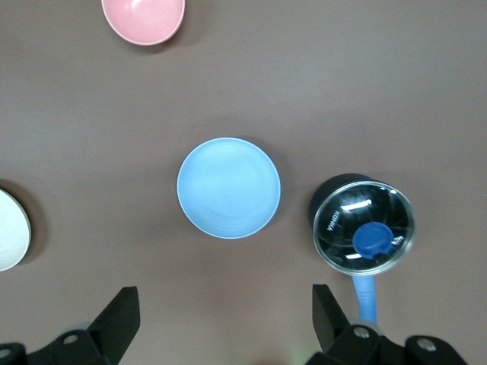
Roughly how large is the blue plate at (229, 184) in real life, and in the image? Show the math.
Physical size ~ 19.8 cm
Opposite edges: (177, 188), (280, 188)
Size in pixels = 280 - 177 = 103 px
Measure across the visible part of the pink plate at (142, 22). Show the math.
Physical size ~ 12.2 cm
Opposite edges: (109, 22), (180, 22)
Size in pixels = 180 - 109 = 71 px
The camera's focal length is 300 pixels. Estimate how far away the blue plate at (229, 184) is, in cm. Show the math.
Distance from the camera = focal length * physical size / size in pixels = 300 * 19.8 / 103 = 57.7 cm
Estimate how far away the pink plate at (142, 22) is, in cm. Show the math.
Distance from the camera = focal length * physical size / size in pixels = 300 * 12.2 / 71 = 51.5 cm
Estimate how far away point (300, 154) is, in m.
0.565
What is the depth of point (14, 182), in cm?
61.0
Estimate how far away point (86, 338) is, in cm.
10.5
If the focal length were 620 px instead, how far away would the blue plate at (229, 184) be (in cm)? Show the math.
Distance from the camera = focal length * physical size / size in pixels = 620 * 19.8 / 103 = 119.2 cm
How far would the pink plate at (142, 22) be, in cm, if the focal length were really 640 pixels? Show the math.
Distance from the camera = focal length * physical size / size in pixels = 640 * 12.2 / 71 = 110.0 cm
